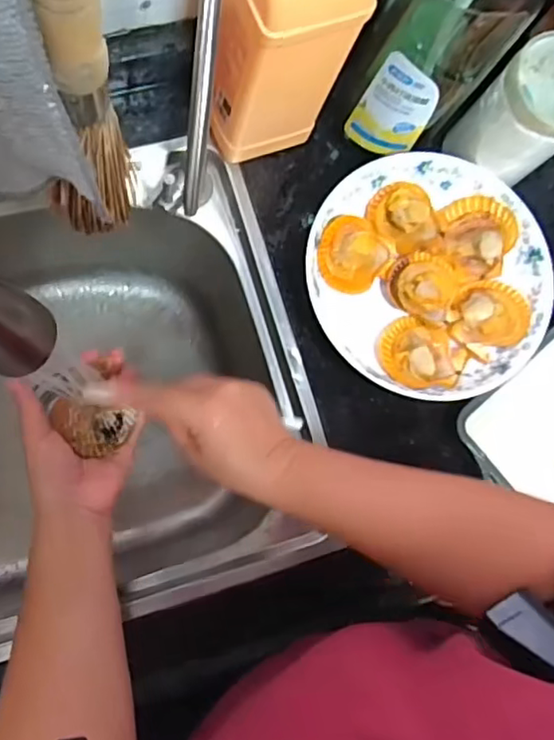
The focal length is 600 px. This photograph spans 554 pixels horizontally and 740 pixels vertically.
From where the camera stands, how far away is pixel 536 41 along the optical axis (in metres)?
0.525

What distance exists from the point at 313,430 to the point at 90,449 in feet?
0.668

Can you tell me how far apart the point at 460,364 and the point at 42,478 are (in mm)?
371

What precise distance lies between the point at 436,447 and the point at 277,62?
35.2 centimetres

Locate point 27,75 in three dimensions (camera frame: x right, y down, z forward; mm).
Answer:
(-103, -120, 237)

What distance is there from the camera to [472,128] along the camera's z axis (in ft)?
1.909

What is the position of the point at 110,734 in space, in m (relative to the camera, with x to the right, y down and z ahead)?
(-0.104, 0.226, 0.349)

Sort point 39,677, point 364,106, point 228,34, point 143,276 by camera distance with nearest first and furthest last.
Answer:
point 39,677 → point 228,34 → point 364,106 → point 143,276

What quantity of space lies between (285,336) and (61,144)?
1.042 ft

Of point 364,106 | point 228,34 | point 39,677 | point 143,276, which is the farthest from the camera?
point 143,276

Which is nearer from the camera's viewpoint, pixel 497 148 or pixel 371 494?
pixel 371 494

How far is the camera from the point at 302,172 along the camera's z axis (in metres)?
0.600

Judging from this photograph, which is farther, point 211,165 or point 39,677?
point 211,165

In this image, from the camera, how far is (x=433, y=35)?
0.493 metres

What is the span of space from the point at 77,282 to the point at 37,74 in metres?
0.486

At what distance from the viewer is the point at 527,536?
0.383 metres

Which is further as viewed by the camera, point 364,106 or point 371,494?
point 364,106

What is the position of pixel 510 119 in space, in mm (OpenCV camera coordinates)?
(189, -208, 550)

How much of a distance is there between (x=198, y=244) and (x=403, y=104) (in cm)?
27.0

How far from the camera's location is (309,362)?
0.559 meters

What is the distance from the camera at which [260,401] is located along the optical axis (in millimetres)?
439

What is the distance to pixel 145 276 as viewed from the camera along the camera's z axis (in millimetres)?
718

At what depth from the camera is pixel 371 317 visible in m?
0.569
